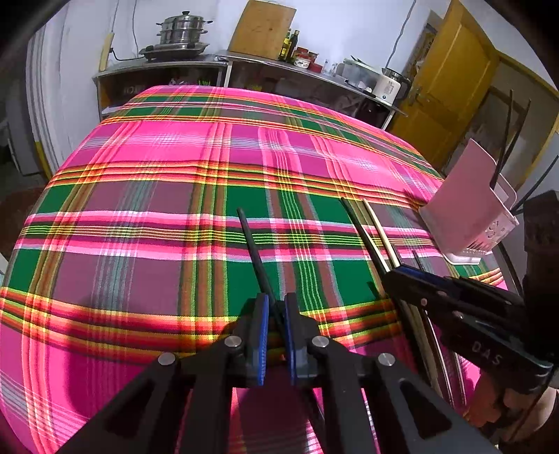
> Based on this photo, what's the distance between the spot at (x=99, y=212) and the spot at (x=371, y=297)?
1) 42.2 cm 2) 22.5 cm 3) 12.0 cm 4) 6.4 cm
2) 22.5 cm
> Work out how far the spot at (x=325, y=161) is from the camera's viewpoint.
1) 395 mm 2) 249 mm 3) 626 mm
2) 249 mm
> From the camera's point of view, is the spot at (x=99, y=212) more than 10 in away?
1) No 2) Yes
1) No
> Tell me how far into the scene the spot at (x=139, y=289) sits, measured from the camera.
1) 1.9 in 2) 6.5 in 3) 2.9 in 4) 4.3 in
4) 4.3 in
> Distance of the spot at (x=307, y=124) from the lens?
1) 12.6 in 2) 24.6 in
1) 12.6 in
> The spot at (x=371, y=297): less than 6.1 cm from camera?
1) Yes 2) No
2) No
